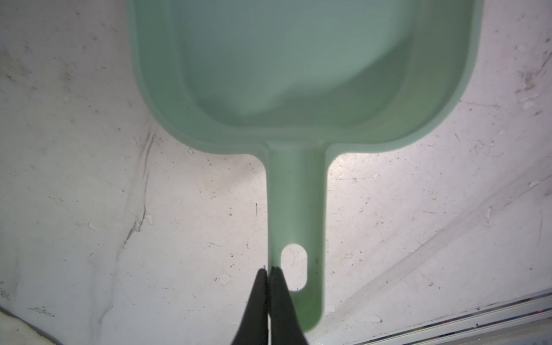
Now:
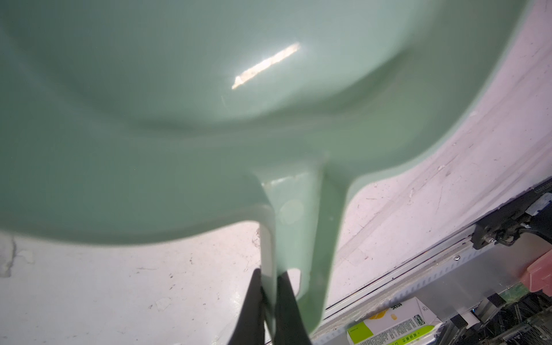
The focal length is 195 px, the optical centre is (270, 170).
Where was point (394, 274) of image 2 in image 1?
[479, 319]
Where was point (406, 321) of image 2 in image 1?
out of view
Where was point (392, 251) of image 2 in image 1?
[469, 285]
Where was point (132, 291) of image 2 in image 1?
[204, 262]
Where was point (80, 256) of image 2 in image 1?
[176, 225]
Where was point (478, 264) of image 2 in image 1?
out of view
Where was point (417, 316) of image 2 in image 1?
out of view
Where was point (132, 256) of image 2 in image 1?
[207, 232]
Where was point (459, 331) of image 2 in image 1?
out of view
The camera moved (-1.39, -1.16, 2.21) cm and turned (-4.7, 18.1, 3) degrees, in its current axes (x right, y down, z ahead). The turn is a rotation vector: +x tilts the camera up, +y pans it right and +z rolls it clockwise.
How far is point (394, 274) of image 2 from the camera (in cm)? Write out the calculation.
In image 1: (479, 319)
Lens distortion: small, but non-square pixels can throw off triangulation
Depth by eye: about 28.7 cm
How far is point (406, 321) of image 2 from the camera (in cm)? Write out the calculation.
In image 1: out of view, so can't triangulate
Depth by eye: about 31.8 cm
